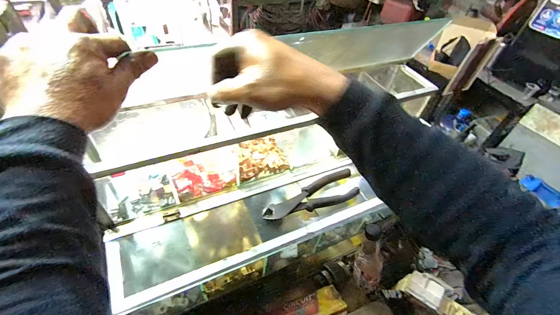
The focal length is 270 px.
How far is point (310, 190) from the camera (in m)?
0.433
